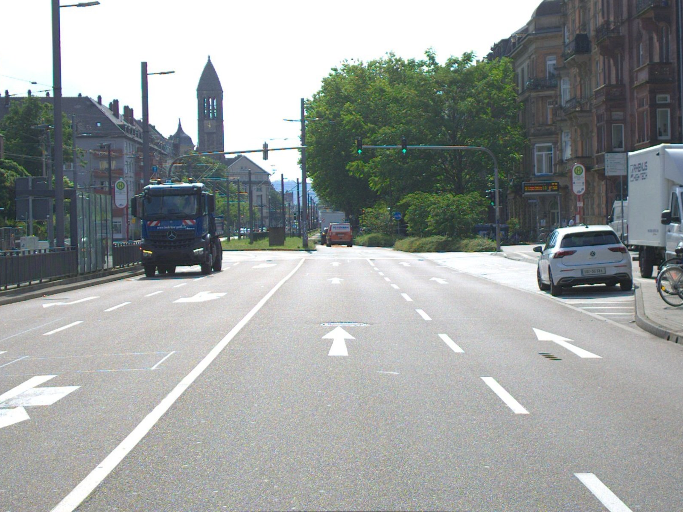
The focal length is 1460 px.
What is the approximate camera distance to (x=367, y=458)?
1006 centimetres

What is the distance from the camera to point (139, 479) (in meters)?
9.22

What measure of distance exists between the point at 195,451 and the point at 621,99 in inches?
2837

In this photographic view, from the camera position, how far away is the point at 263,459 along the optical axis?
10062 mm

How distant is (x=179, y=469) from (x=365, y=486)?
1308 mm

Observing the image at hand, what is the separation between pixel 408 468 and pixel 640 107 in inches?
2816

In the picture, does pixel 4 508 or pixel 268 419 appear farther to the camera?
pixel 268 419

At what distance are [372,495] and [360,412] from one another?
3904mm

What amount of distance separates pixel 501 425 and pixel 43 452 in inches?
146

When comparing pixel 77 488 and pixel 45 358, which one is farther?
pixel 45 358

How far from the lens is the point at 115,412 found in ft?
41.9

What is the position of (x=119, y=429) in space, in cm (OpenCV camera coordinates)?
(-177, 137, 1170)

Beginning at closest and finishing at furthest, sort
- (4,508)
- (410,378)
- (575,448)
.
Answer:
(4,508)
(575,448)
(410,378)

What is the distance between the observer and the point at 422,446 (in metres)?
10.7

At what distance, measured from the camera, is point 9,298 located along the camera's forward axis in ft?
111

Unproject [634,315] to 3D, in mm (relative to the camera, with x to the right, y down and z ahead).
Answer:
(5229, 1054, 26064)

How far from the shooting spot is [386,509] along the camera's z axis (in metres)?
8.27

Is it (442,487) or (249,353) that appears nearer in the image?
(442,487)

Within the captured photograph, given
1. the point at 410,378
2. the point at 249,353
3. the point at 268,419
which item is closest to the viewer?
the point at 268,419

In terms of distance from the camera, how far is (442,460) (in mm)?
10067

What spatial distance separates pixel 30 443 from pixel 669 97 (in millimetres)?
61271

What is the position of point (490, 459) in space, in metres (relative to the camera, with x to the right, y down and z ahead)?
(1.03, 1.40, 10.09)

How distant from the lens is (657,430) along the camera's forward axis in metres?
11.6
